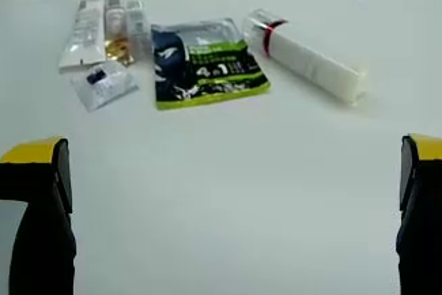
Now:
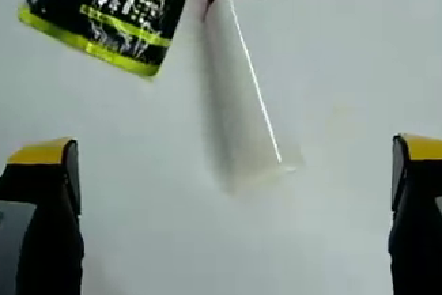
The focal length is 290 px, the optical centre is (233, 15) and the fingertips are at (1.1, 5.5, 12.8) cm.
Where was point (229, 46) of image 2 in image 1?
[296, 49]
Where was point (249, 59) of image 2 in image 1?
[310, 48]
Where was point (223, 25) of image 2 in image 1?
[284, 44]
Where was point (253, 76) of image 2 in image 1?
[317, 51]
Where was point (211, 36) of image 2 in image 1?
[280, 56]
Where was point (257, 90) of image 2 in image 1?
[324, 55]
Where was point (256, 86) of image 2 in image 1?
[322, 54]
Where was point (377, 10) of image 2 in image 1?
[345, 11]
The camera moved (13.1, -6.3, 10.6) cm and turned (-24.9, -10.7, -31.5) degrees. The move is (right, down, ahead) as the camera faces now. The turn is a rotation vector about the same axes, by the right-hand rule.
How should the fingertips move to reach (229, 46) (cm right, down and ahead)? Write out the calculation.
Match in image 1: (296, 49)
Lens distortion: small
Without the rotation = (296, 49) rotated by (24.9, 10.7, 31.5) degrees = (361, -29)
Disparity in x = 361 - 229 = 132 px
Pixels from centre = 361 - 233 = 128 px
Depth = (focal length × move right - pixels from centre × move ahead) / disparity = (290 × 13.1 - 128 × 10.6) / 132 = (3799 - 1356.8) / 132 = 2442.2 / 132 = 18.5 cm
Right of the camera = (x - centre x) × depth / focal length = (229 - 233) × 18.5 / 290 = -0.3 cm
Down from the camera = (y - centre y) × depth / focal length = (46 - 15) × 18.5 / 290 = 2.0 cm
From the fingertips = (right, down, depth) - fingertips = (-0.3, 2.0, 18.5) - (1.1, 5.5, 12.8) = (-1.4, -3.5, 5.7) cm
Between the fingers? no
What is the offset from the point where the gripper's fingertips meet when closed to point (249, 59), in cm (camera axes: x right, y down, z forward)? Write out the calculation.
Match in image 1: (310, 48)
Lens distortion: small
Without the rotation = (310, 48) rotated by (24.9, 10.7, 31.5) degrees = (375, -22)
Disparity in x = 375 - 249 = 126 px
Pixels from centre = 375 - 233 = 142 px
Depth = (focal length × move right - pixels from centre × move ahead) / disparity = (290 × 13.1 - 142 × 10.6) / 126 = (3799 - 1505.2) / 126 = 2293.8 / 126 = 18.2 cm
Right of the camera = (x - centre x) × depth / focal length = (249 - 233) × 18.2 / 290 = 1.0 cm
Down from the camera = (y - centre y) × depth / focal length = (59 - 15) × 18.2 / 290 = 2.8 cm
From the fingertips = (right, down, depth) - fingertips = (1.0, 2.8, 18.2) - (1.1, 5.5, 12.8) = (-0.1, -2.7, 5.4) cm
Between the fingers? no
